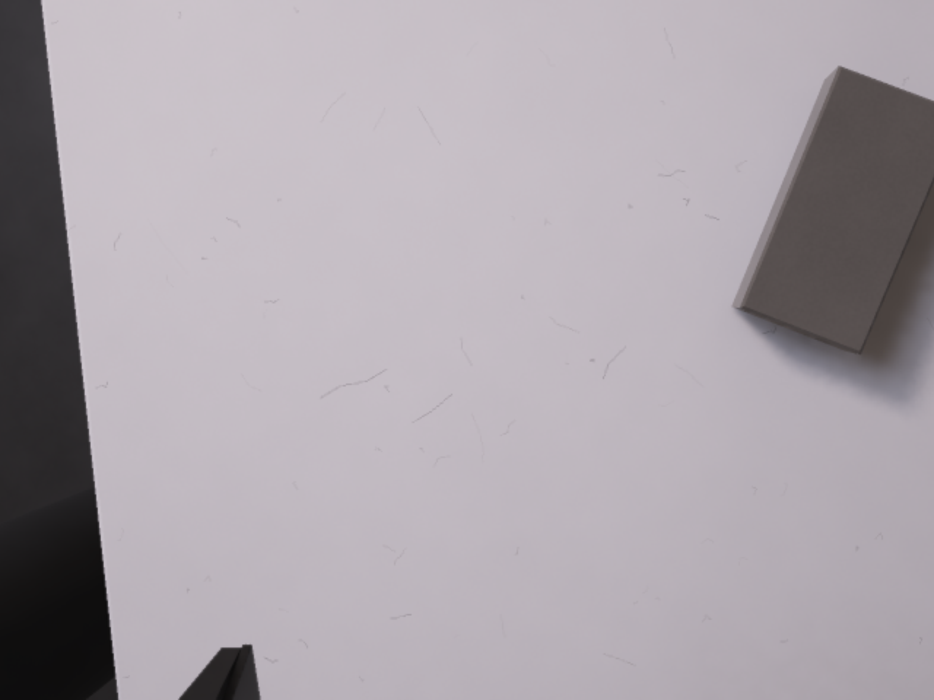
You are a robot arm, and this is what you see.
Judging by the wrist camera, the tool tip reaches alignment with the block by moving up.
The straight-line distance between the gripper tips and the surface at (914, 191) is 14.6 cm.
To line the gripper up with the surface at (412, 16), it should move 5.1 cm left and 5.3 cm up.
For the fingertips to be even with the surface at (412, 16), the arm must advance 16.9 cm.
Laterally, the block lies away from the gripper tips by 5.2 cm right.
